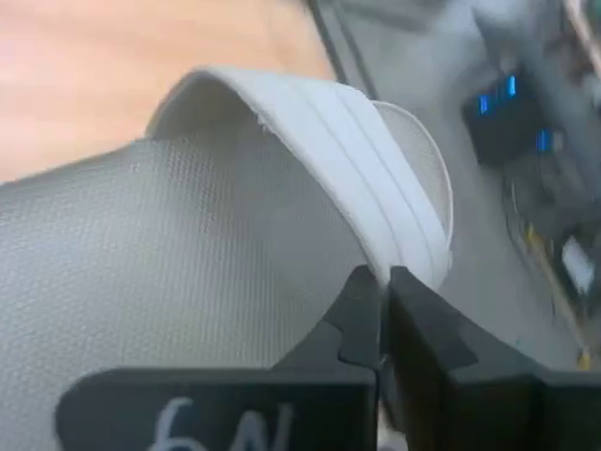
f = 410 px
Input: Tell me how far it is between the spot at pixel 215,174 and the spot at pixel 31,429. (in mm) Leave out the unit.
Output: 94
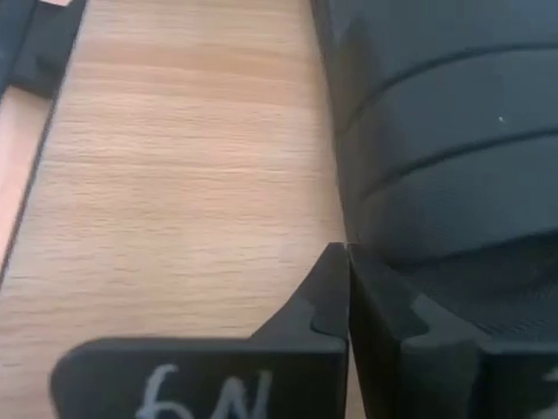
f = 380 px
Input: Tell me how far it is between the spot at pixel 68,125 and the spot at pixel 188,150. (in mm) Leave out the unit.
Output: 44
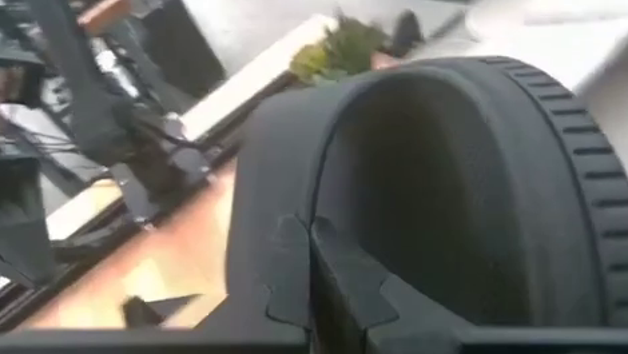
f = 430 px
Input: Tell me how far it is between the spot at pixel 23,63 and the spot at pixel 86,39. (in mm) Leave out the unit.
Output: 288
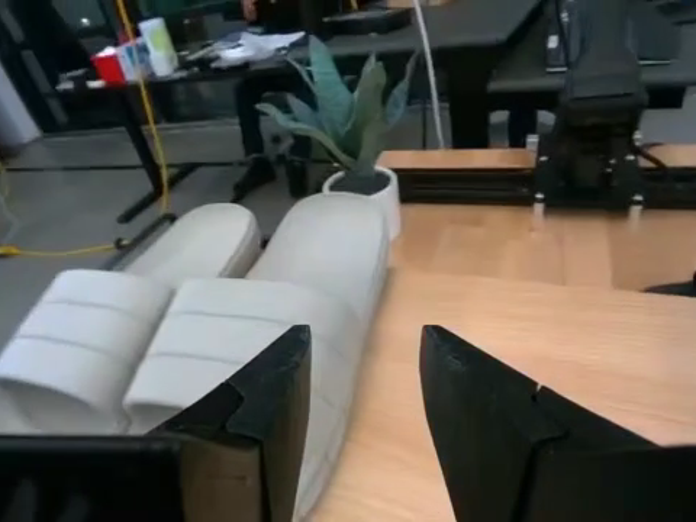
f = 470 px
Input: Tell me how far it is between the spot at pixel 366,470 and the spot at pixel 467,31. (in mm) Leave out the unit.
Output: 854
